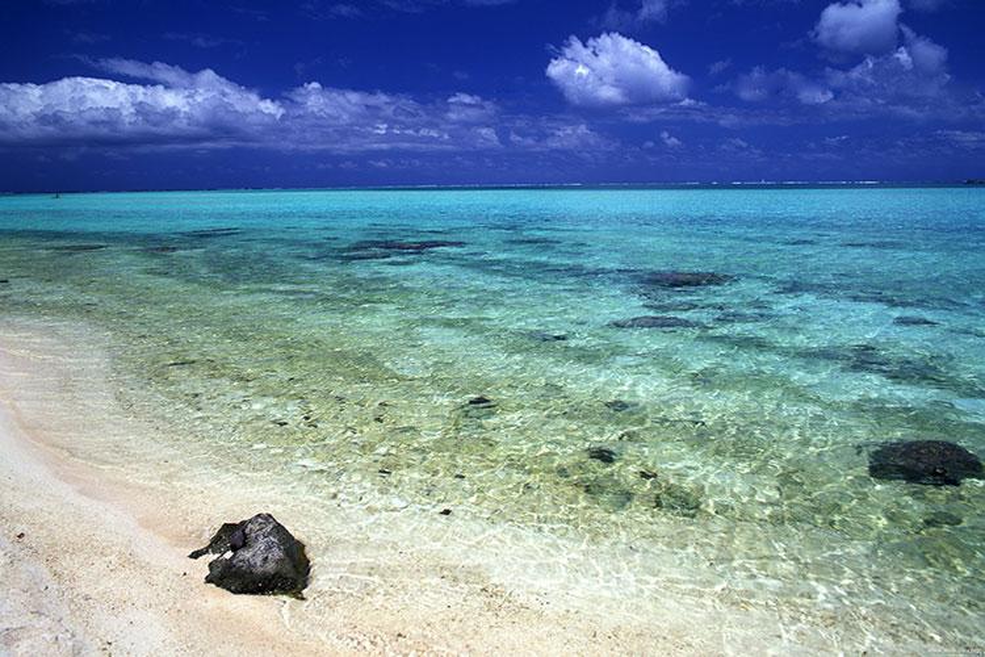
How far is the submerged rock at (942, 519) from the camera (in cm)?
559.0
